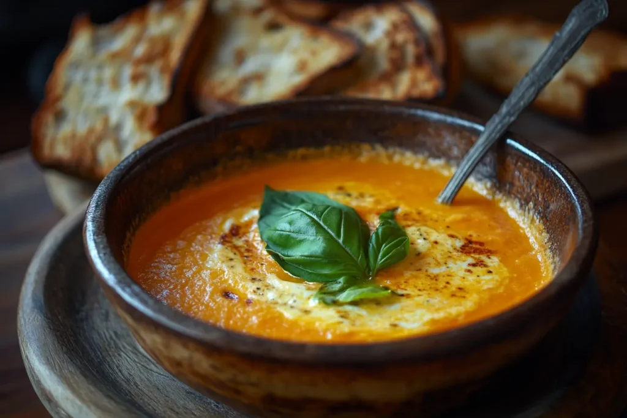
Is the rustic bowl rim more remote from the camera than the basil sprig garnish?
=> no
distance from camera to the point at x=333, y=230?
=> It's 34.3 centimetres away.
What's the distance to the point at x=135, y=254 from the camera position?
=> 35.8 centimetres from the camera.
please estimate depth for the green basil leaf at x=318, y=242
=> It's roughly 33.8 centimetres from the lens.
Need to know if the point at x=245, y=132 is further from the camera than the point at x=52, y=213.
=> no
What distance is there between the basil sprig garnish at x=329, y=243 and the point at x=52, y=213?
=> Estimated: 18.0 centimetres.
